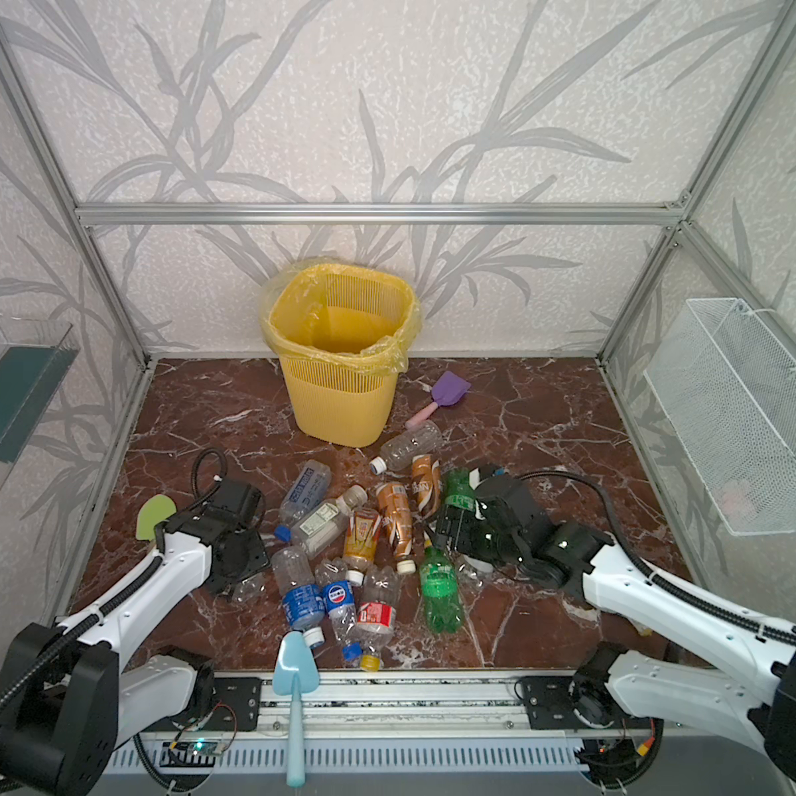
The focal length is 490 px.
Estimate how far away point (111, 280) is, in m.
1.081
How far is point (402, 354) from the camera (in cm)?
83.2
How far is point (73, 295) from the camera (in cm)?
99.8
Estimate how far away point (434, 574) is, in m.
0.835
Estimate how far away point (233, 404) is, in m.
1.147
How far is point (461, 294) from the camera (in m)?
1.155
